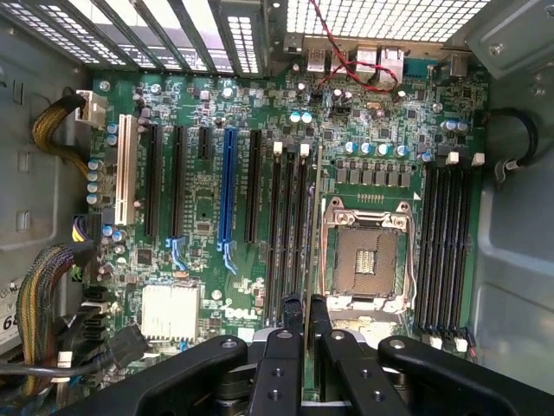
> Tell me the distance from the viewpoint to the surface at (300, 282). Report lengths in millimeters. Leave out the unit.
279
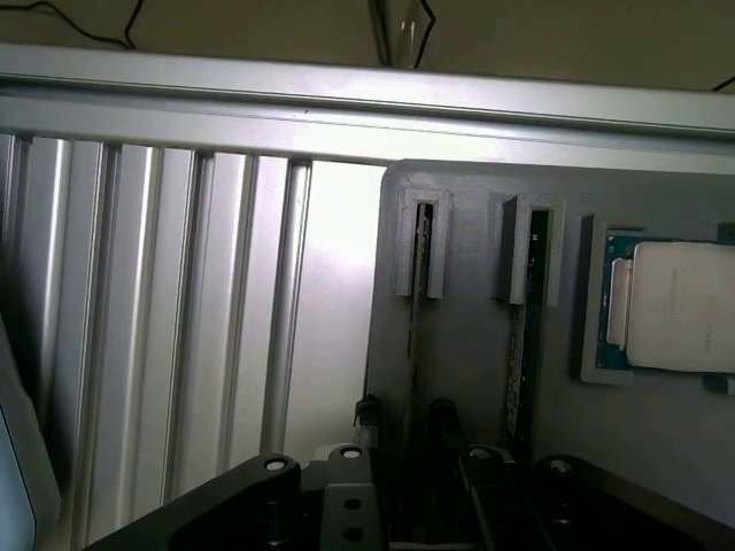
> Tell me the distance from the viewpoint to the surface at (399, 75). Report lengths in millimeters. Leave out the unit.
171
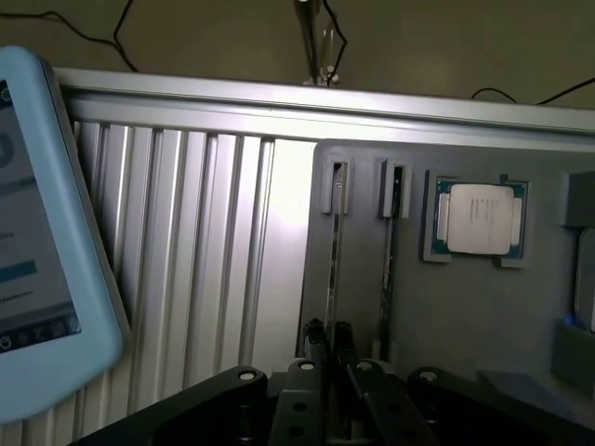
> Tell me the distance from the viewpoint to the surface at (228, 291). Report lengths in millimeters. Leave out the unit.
255
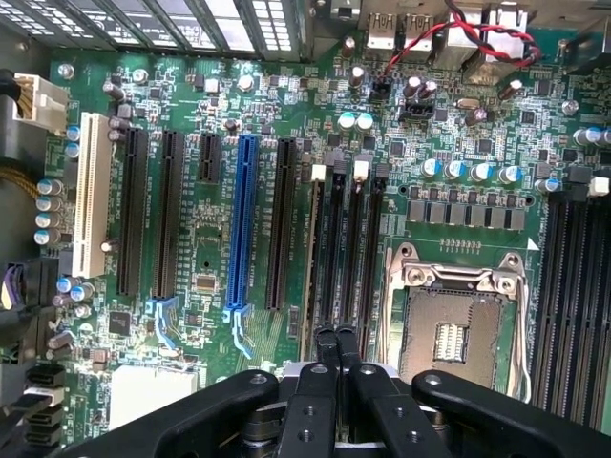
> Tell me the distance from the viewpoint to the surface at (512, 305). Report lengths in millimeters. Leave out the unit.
199
